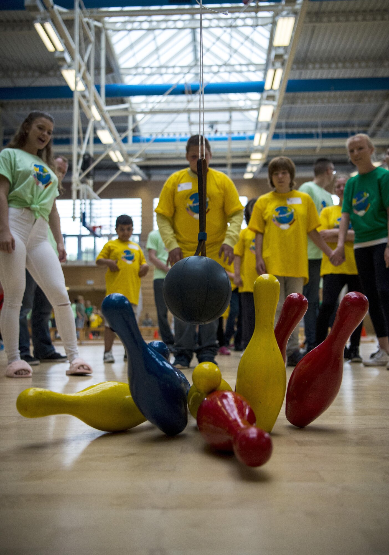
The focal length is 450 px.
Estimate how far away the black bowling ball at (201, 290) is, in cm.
134.2
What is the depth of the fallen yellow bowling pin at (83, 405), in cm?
112.5
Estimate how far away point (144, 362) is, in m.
1.054
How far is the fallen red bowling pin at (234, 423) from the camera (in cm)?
89.8
